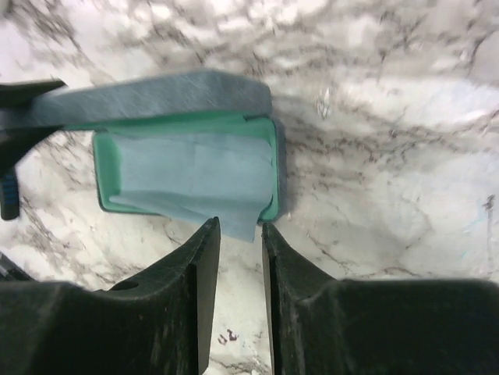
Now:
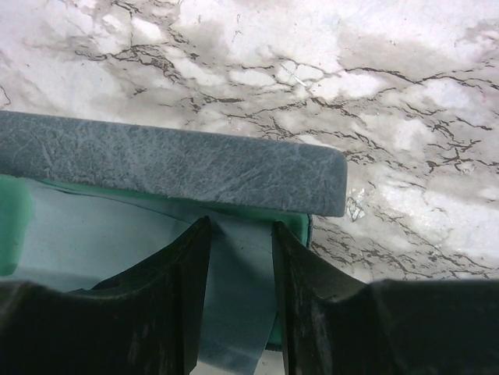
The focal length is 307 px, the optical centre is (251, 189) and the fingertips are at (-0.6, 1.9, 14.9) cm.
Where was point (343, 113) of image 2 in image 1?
[303, 29]
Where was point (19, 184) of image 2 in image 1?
[110, 139]
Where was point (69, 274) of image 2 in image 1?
[146, 191]
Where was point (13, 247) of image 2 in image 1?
[116, 178]
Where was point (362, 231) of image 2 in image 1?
[332, 125]
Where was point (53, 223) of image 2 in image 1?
[134, 162]
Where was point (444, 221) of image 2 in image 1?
[399, 100]
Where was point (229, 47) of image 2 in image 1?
[213, 3]
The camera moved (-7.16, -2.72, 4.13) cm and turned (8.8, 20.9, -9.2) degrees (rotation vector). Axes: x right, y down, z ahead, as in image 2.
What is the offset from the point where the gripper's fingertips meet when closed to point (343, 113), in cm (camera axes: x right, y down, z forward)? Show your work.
In image 1: (303, 29)
Lens distortion: small
Without the rotation = (303, 29) rotated by (-8.8, -20.9, 9.2) degrees = (210, 87)
Parallax in x = 210 − 343 = -133 px
Pixels from centre = 210 − 251 = -41 px
Depth = (focal length × move right − pixels from centre × move ahead) ÷ parallax = (307 × (-7.16) − (-41) × 4.13) ÷ (-133) = (-2198.12 − (-169.33)) ÷ (-133) = -2028.79 ÷ (-133) = 15.3 cm
Right of the camera = (x − centre x) × depth ÷ focal length = (343 − 251) × 15.3 ÷ 307 = 4.6 cm
Down from the camera = (y − centre y) × depth ÷ focal length = (113 − 189) × 15.3 ÷ 307 = -3.8 cm
From the fingertips = (right, down, depth) − fingertips = (4.6, -3.8, 15.3) − (-0.6, 1.9, 14.9) = (5.2, -5.7, 0.4) cm
Between the fingers? no
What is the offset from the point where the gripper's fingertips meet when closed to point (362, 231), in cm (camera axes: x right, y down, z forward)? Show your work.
In image 1: (332, 125)
Lens distortion: small
Without the rotation = (332, 125) rotated by (-8.8, -20.9, 9.2) degrees = (223, 179)
Parallax in x = 223 − 362 = -139 px
Pixels from centre = 223 − 251 = -28 px
Depth = (focal length × move right − pixels from centre × move ahead) ÷ parallax = (307 × (-7.16) − (-28) × 4.13) ÷ (-139) = (-2198.12 − (-115.64)) ÷ (-139) = -2082.48 ÷ (-139) = 15.0 cm
Right of the camera = (x − centre x) × depth ÷ focal length = (362 − 251) × 15.0 ÷ 307 = 5.4 cm
Down from the camera = (y − centre y) × depth ÷ focal length = (231 − 189) × 15.0 ÷ 307 = 2.1 cm
From the fingertips = (right, down, depth) − fingertips = (5.4, 2.1, 15.0) − (-0.6, 1.9, 14.9) = (6.0, 0.2, 0.1) cm
Between the fingers? no
